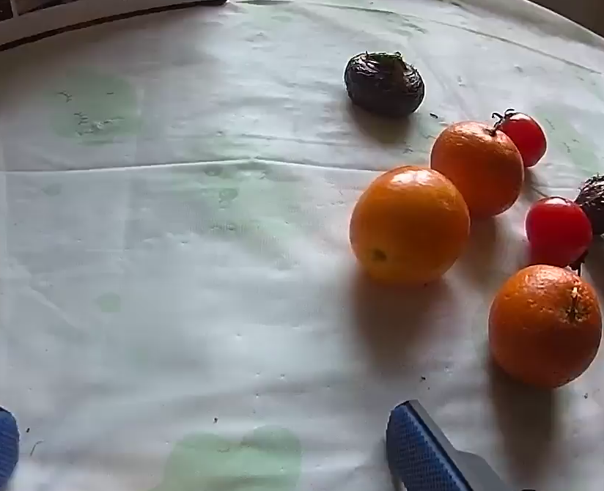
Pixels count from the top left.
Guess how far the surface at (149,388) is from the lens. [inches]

4.4 inches

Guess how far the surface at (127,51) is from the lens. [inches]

9.0 inches

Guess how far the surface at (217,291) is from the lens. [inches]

5.4 inches

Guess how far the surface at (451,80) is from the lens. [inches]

10.3 inches

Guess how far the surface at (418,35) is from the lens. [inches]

11.8 inches

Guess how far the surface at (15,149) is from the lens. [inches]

6.5 inches

